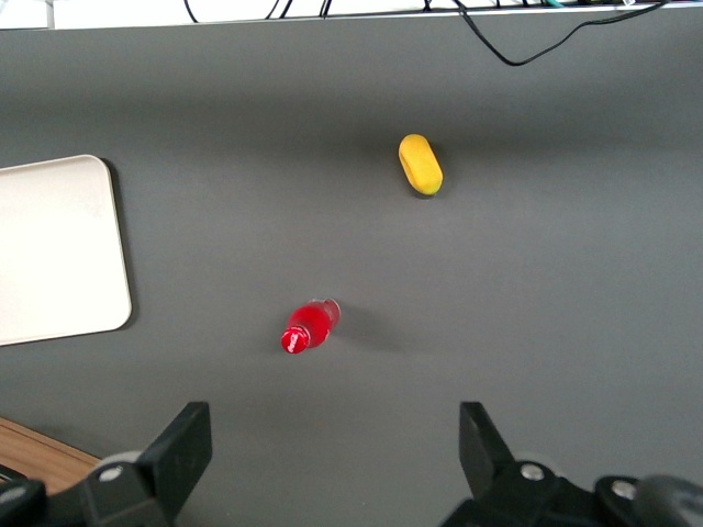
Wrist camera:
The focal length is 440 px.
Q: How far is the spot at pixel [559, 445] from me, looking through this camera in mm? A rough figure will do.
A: 637 millimetres
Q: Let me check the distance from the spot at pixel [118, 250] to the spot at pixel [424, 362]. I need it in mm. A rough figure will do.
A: 492 millimetres
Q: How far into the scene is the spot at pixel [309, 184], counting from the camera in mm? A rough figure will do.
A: 641 millimetres
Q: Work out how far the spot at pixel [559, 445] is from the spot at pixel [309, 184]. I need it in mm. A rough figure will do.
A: 526 millimetres
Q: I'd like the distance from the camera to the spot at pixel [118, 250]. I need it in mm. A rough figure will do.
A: 666 millimetres
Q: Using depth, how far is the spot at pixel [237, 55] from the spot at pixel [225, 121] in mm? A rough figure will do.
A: 97 millimetres
